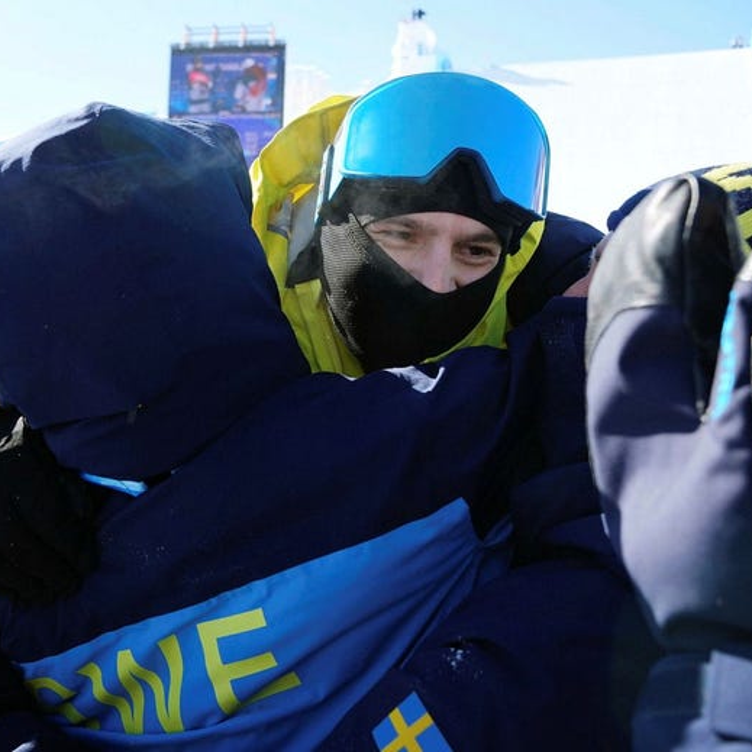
Straight-line distance, the spot at pixel (615, 376) to the black face mask at (391, 302): 57 cm.
Straight-line distance, the spot at pixel (733, 487) to the spot at pixel (680, 600): 7 cm.
Relative to the camera, the black face mask sits at a depth of 124 cm.
The distance from the camera to the spot at pixel (635, 383) comes out to 68 cm.
The image puts the spot at pixel (680, 600) at a depth of 66 cm.
